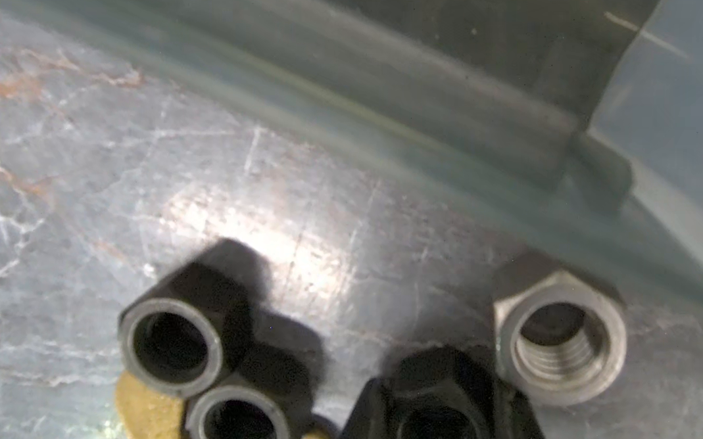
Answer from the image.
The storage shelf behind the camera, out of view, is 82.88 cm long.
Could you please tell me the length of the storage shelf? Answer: 82.88 cm
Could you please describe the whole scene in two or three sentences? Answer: Several nut-like metal parts sit on a scratched, shiny grey surface, with a silver hex nut at the right and dark pieces at the lower left and bottom centre. Some yellowish, brass-coloured pieces are partly visible near the bottom. A translucent, greenish-grey panel runs diagonally across the upper part of the photo.
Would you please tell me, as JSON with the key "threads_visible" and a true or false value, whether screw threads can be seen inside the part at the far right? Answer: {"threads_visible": true}
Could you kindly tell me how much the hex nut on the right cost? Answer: Sorry, I can't tell from the photo.
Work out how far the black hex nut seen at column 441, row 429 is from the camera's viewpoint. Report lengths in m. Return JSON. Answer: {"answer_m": 0.099}
